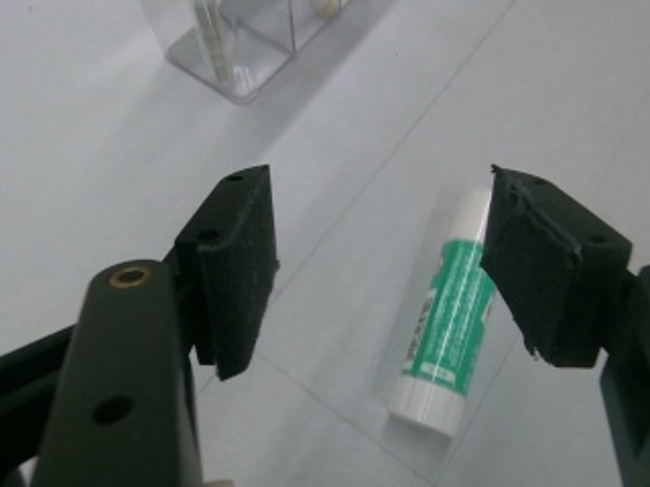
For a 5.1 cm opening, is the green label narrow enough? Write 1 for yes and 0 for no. 1
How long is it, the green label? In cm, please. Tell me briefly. That's around 5.6 cm.
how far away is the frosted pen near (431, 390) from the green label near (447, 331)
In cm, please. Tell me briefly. ~2.2 cm
